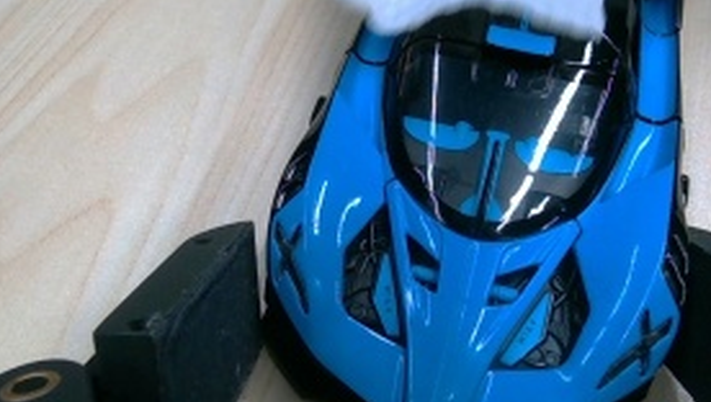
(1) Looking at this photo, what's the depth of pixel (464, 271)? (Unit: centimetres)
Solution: Roughly 7.7 cm from the viewpoint.
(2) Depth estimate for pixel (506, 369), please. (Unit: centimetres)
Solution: Approximately 7.3 cm.
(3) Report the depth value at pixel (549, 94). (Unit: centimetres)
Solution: I'd estimate 8.5 cm.
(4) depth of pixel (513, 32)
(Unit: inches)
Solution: 3.5 in.
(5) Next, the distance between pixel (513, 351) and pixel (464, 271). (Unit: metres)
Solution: Close to 0.013 m.
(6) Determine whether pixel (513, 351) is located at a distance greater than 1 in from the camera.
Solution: yes
